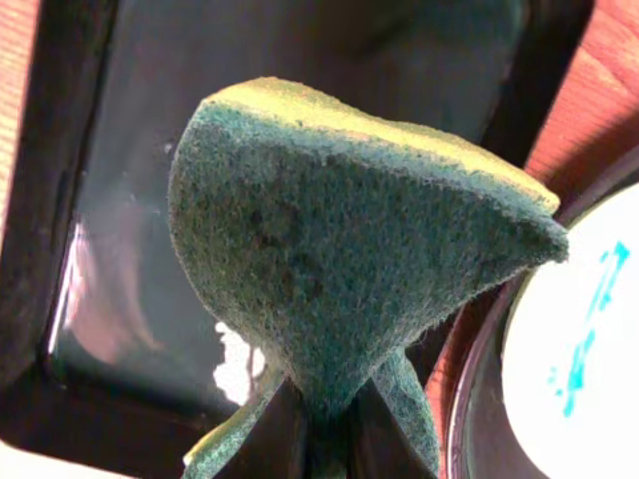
### Does point <312, 80> appear deeper in the image than point <244, 229>?
Yes

### How far is it from point <7, 387> over to the sponge located at <337, 240>?
The direct distance between point <7, 387> and the sponge located at <337, 240> works out to 214 mm.

### From this vantage point, how far off is the sponge located at <337, 240>?
The camera sees the sponge located at <337, 240> at a depth of 71 mm.

### Looking at this photo, is point <117, 367> farther from the camera than point <107, 127>?
Yes

